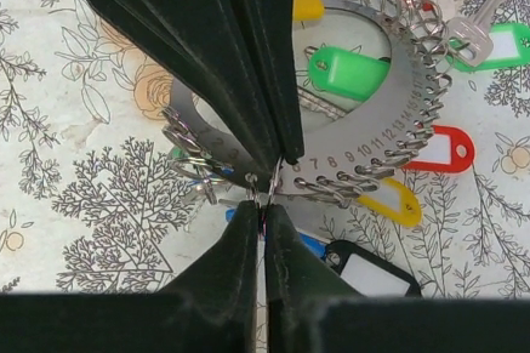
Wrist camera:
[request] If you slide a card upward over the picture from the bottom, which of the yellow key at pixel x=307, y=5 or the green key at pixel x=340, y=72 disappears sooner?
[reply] the green key
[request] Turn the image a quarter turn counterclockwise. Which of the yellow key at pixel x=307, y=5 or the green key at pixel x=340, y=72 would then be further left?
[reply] the yellow key
